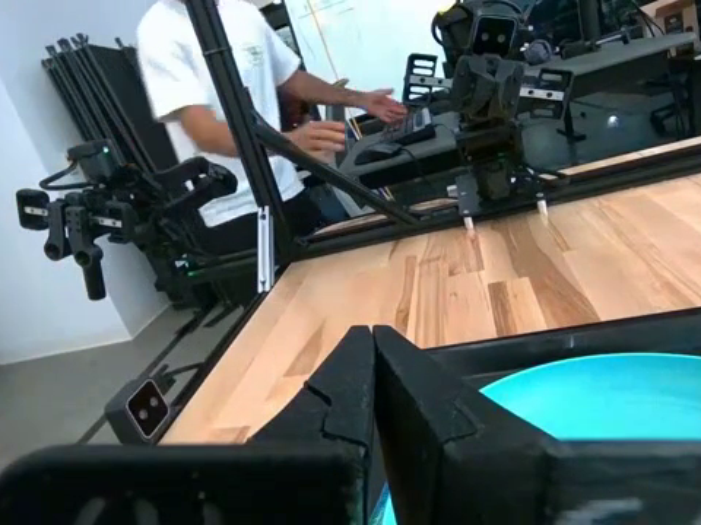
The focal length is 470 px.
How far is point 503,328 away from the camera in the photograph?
1.494 feet

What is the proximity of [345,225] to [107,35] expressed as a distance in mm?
3124

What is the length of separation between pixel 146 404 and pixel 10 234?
3.134 meters

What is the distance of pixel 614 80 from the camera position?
101.2cm

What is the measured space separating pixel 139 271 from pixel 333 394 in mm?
3584

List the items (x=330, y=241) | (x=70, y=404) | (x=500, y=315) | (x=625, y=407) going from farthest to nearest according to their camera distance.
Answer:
1. (x=70, y=404)
2. (x=330, y=241)
3. (x=500, y=315)
4. (x=625, y=407)

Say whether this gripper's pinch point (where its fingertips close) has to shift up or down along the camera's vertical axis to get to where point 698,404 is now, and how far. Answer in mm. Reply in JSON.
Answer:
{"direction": "down", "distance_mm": 64}

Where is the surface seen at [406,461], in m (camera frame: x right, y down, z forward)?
(0.009, 0.032, 0.076)

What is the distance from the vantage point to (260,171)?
0.776 m

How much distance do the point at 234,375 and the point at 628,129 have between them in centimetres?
395.5

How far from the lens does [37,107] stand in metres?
2.662

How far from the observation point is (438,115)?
1325 mm

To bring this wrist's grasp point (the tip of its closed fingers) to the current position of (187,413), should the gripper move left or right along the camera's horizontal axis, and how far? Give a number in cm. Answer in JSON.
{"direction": "left", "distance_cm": 17.2}

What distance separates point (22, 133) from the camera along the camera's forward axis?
2.609 metres

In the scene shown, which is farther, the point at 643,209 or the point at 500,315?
the point at 643,209

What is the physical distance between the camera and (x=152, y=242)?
0.858 meters

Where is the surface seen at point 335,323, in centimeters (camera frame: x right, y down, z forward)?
(-1.9, 7.3, 56.9)

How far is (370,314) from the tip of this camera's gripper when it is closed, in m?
0.456

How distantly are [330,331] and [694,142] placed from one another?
0.669 metres

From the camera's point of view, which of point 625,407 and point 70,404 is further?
point 70,404

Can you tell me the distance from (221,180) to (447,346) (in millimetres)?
704

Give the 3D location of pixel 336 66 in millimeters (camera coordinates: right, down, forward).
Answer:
(-96, -1318, 3176)

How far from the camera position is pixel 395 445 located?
83 mm

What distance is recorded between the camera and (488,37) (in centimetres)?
55.0

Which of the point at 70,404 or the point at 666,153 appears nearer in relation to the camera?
the point at 666,153

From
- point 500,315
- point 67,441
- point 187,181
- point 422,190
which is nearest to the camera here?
point 500,315

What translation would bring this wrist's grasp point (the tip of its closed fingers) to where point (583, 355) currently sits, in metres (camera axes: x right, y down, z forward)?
(0.172, 0.052, 0.259)
